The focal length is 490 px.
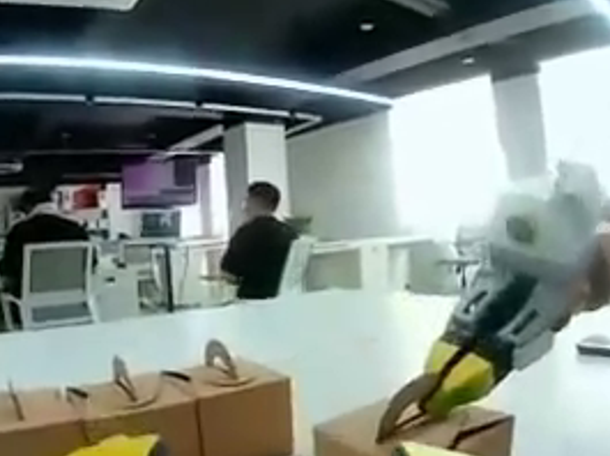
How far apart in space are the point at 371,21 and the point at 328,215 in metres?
2.53

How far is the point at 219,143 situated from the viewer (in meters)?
5.92

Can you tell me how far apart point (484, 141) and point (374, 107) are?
4.674 feet

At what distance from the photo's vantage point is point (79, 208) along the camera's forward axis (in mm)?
5043

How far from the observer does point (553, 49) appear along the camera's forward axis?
437.0 centimetres

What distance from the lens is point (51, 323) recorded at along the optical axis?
100.59 inches

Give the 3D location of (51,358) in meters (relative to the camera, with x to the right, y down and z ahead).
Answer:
(-0.465, 0.245, 0.789)

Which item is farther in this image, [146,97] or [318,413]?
[146,97]

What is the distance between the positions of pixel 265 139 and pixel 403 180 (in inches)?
68.68

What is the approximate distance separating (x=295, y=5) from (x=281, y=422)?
3.94 m

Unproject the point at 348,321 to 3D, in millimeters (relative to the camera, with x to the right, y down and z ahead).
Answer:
(101, 213, 1093)

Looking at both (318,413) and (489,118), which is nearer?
(318,413)

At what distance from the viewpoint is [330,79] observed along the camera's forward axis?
537.1 centimetres

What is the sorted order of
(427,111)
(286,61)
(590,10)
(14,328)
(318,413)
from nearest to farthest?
1. (318,413)
2. (14,328)
3. (590,10)
4. (286,61)
5. (427,111)

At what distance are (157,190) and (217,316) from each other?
100.49 inches

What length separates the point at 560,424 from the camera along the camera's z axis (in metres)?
0.44

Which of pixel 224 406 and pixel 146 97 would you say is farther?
pixel 146 97

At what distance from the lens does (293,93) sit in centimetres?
548.8

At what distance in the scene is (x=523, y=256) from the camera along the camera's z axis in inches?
12.35

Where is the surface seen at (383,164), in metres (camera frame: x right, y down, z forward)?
(0.927, -0.739, 5.640)

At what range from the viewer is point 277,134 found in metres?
6.01

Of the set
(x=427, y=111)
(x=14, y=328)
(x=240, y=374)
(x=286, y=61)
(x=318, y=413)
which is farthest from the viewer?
(x=427, y=111)

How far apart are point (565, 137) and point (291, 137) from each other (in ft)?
11.38
